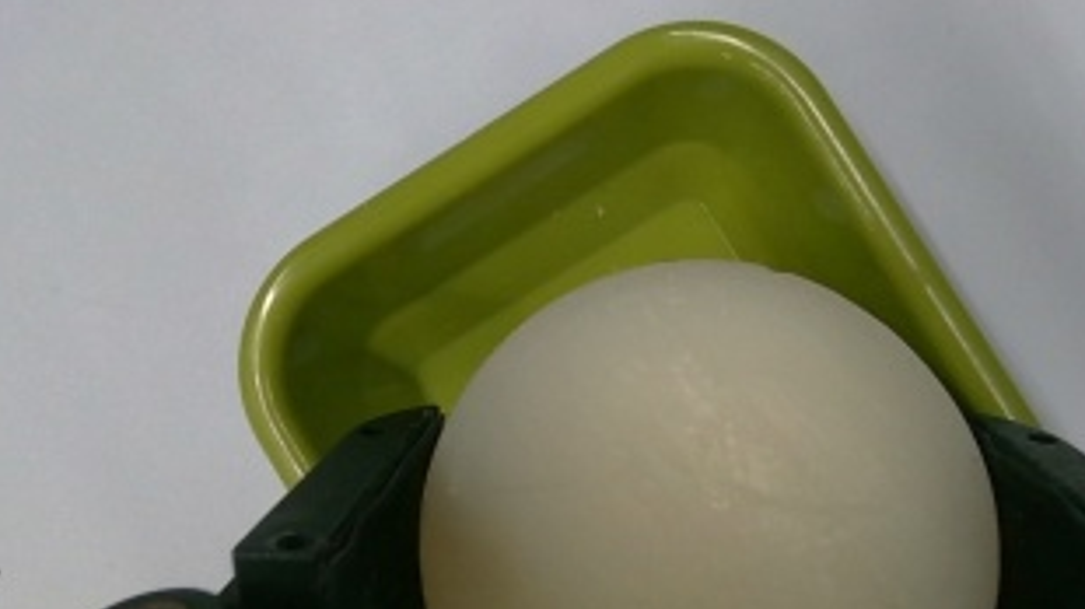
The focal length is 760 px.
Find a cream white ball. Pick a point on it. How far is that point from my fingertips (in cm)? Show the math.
Where the fingertips would meet: at (678, 442), depth ≈ 11.2 cm
Cream white ball: at (708, 509), depth ≈ 6.8 cm
Forward = object depth - fingertip depth = 6.8 - 11.2 = -4.4 cm
Right of the fingertips ≈ -0.1 cm
Down from the fingertips ≈ 0.3 cm
Total distance = sqrt(forward^2 + right^2 + down^2) = sqrt((-4.4)^2 + (-0.1)^2 + 0.3^2) = 4.4 cm
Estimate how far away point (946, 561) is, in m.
0.072
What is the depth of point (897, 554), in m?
0.069
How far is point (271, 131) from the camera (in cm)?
14.4
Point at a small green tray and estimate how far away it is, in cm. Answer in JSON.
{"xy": [684, 155], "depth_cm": 12.5}
